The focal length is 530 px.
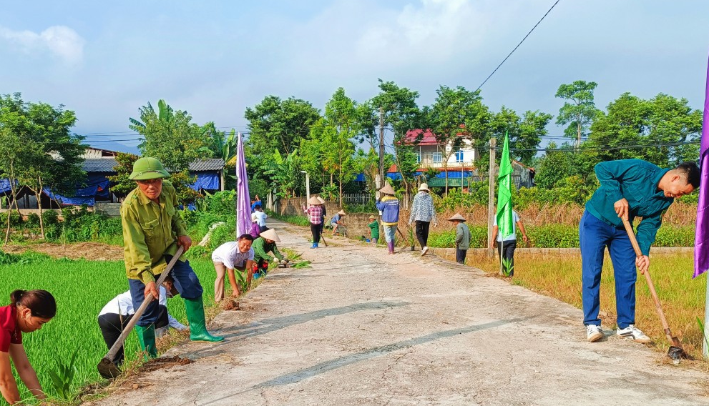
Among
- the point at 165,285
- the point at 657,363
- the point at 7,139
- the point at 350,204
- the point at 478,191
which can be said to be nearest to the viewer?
the point at 657,363

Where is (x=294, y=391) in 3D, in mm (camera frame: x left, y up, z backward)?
(383, -1214, -3416)

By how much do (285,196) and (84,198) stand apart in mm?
11865

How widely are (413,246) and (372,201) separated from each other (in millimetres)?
15926

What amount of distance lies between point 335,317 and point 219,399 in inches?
103

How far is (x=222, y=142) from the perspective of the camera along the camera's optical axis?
33967 mm

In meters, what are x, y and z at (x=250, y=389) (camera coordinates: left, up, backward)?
(0.68, -1.22, -3.48)

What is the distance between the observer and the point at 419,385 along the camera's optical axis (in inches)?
136

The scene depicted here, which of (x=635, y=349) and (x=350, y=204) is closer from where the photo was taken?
(x=635, y=349)

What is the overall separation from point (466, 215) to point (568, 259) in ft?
21.3

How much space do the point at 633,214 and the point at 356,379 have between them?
2.75 meters

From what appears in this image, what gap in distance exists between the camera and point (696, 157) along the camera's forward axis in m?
26.2

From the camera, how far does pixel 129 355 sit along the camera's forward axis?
4.41 m

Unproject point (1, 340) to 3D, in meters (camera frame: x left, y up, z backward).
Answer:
(1.92, -0.75, -3.01)

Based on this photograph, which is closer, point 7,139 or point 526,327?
point 526,327

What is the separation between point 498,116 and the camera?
28555 millimetres

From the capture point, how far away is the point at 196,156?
25.0 metres

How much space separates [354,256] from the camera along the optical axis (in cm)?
1231

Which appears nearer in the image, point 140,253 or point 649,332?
point 140,253

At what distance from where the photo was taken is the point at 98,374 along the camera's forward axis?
3.88 metres

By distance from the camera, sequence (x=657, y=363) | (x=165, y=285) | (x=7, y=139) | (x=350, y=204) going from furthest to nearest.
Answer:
(x=350, y=204), (x=7, y=139), (x=165, y=285), (x=657, y=363)

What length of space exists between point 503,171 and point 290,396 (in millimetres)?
6716

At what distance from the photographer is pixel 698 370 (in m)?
3.66
